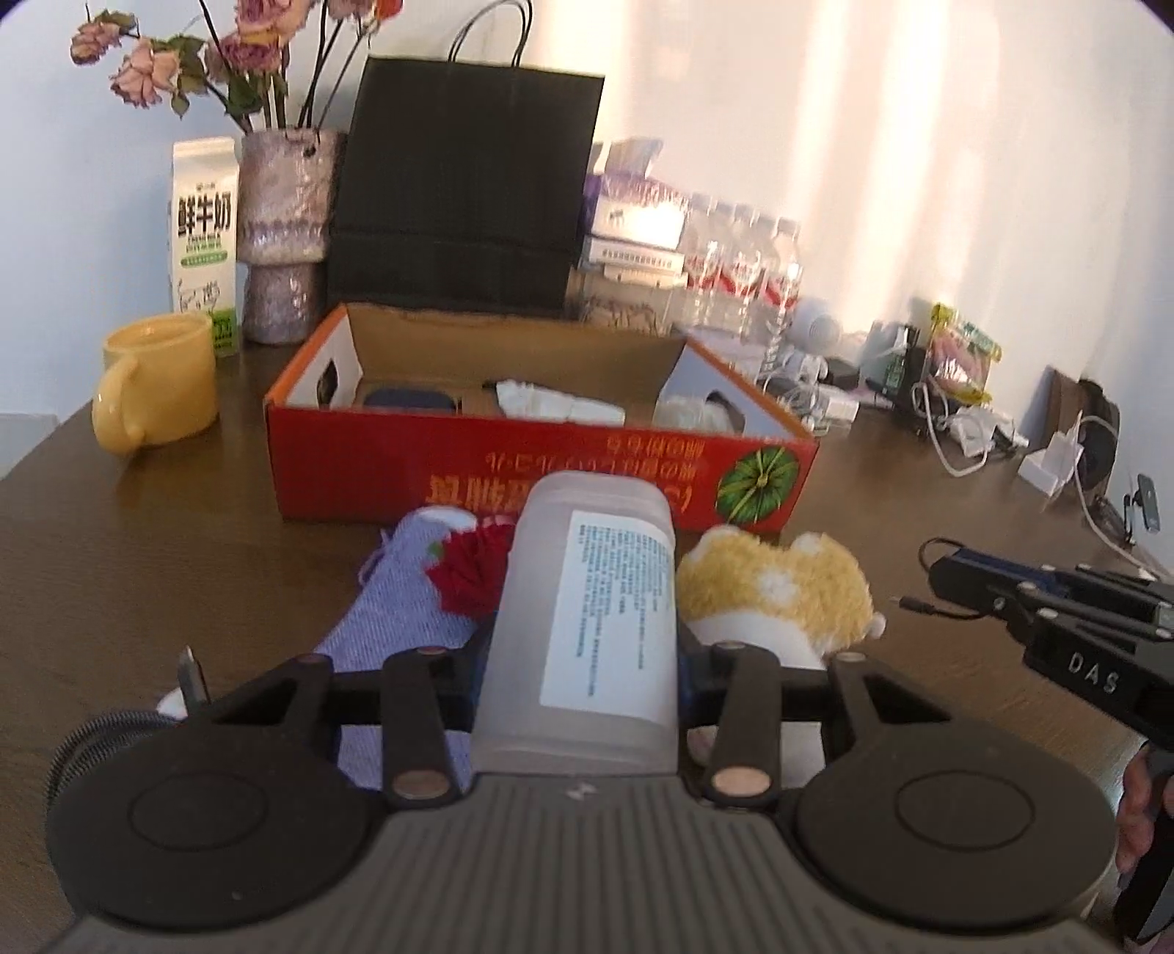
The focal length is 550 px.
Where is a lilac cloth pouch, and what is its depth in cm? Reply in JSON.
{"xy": [397, 614], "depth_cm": 22.4}
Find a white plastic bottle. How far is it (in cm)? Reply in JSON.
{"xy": [580, 671], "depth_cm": 9.8}
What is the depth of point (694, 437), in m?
0.305
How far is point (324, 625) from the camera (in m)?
0.223
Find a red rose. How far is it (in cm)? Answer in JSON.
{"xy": [467, 574], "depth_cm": 21.1}
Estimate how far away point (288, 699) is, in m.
0.080
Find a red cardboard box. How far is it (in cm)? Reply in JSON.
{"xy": [344, 459], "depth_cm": 26.5}
